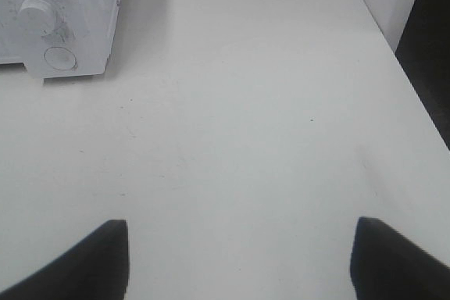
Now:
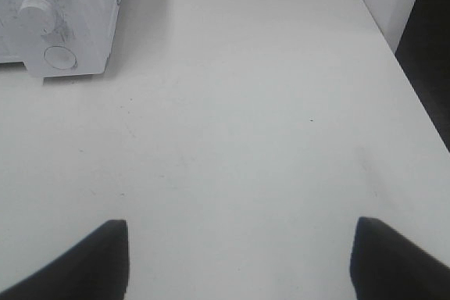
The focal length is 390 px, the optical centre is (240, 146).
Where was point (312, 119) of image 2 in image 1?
[312, 119]
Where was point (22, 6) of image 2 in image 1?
[22, 7]
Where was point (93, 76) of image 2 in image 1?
[93, 77]
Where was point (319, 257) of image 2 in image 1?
[320, 257]
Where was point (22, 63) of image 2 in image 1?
[22, 64]
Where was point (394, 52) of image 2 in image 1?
[394, 52]
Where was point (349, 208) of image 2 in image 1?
[349, 208]
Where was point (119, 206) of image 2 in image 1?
[120, 207]
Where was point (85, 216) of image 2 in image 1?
[85, 217]
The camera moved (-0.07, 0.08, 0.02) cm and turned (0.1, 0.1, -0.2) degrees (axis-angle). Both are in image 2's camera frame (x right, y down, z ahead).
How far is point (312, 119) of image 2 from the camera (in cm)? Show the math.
Match in image 1: (312, 119)
Lens distortion: small
Corrected for the turn = (312, 119) rotated by (-0.1, -0.1, 0.2) degrees = (311, 120)
Disparity in x = 311 - 312 = -1 px, too small to triangulate
Depth ≈ 47.7 cm
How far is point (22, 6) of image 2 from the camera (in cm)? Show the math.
Match in image 1: (22, 7)
Lens distortion: small
Corrected for the turn = (22, 7) rotated by (-0.1, -0.1, 0.2) degrees = (22, 7)
Disparity in y = 7 - 6 = 1 px, too small to triangulate
Depth ≈ 41.0 cm
